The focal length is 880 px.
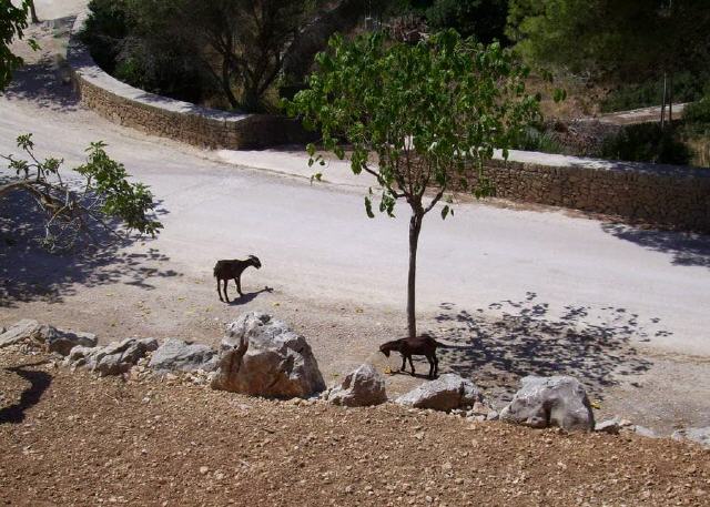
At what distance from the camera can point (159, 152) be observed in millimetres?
22203

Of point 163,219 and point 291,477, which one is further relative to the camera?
point 163,219

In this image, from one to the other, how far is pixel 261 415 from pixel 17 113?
19.1 metres

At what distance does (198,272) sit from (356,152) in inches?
214

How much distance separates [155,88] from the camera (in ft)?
84.8

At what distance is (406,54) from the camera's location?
419 inches

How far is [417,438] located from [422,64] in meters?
4.72

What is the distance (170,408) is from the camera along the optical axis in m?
8.86

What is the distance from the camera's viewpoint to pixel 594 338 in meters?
12.5

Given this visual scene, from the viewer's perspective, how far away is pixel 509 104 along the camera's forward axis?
36.1ft

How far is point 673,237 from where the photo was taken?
54.1 ft

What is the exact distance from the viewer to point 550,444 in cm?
796

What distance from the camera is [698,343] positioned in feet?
40.3

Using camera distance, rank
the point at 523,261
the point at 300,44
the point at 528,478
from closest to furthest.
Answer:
the point at 528,478 → the point at 523,261 → the point at 300,44

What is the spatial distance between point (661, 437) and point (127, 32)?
23.6 metres

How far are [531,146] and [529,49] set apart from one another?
2.88 metres

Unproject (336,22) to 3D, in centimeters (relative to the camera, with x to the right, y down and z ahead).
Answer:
(-50, -628, 2386)

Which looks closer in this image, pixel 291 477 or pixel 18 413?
pixel 291 477

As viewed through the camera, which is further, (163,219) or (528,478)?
(163,219)

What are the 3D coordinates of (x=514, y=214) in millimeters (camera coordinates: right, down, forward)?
(3233, -789, 17812)

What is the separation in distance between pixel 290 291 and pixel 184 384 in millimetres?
4762

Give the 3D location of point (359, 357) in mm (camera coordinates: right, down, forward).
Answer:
(68, 1418, 11930)

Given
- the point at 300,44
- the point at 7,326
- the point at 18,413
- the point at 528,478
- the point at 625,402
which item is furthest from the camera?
the point at 300,44
